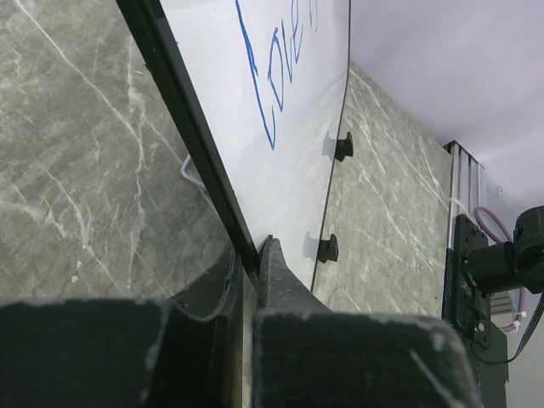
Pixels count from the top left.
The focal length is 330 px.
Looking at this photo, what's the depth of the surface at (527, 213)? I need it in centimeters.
Estimated at 41.2 cm.
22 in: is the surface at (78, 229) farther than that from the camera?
No.
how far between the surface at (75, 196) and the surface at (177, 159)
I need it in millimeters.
Close to 92 mm.
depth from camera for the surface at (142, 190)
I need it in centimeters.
It's about 27.7 cm away.
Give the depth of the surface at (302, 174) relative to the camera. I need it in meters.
0.227 m or so.
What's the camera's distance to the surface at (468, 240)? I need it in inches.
19.9 in, roughly.
